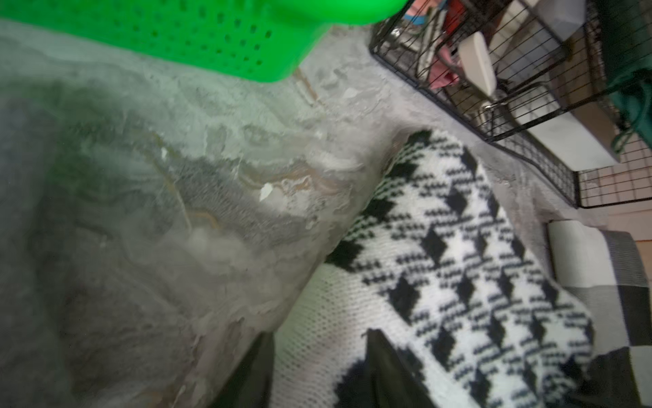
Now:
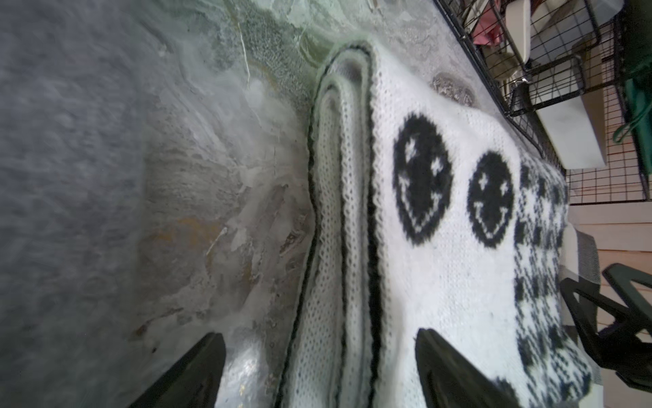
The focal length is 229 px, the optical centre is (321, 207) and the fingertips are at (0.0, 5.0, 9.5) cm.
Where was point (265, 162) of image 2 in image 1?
[216, 305]
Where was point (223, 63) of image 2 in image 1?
[163, 227]
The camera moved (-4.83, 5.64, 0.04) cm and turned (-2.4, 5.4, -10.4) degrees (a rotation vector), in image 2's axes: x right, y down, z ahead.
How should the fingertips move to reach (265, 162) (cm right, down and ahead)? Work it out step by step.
Same point in image 1: (216, 305)
Lens distortion: small, but non-square pixels can throw off triangulation
Depth ≈ 12.4 cm
Right of the camera = (x - centre x) × depth / focal length = (265 - 321) × 12.4 / 229 = -3.0 cm
Down from the camera = (y - centre y) × depth / focal length = (162 - 207) × 12.4 / 229 = -2.4 cm
From the fingertips = (right, down, depth) - fingertips = (-3.0, -2.4, 12.4) - (0.0, 5.0, 9.5) = (-3.0, -7.4, 2.9) cm
Would closing now pinch that exact spot? no
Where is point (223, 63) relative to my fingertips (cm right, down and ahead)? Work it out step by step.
Same point in image 1: (163, 227)
Lens distortion: small, but non-square pixels can throw off triangulation
Depth ≈ 11.6 cm
Right of the camera ≈ -4.9 cm
Down from the camera ≈ -6.8 cm
From the fingertips = (right, down, depth) - fingertips = (-4.9, -6.8, 11.6) - (0.0, 5.0, 9.5) = (-4.9, -11.8, 2.1) cm
Would closing now pinch that exact spot? no
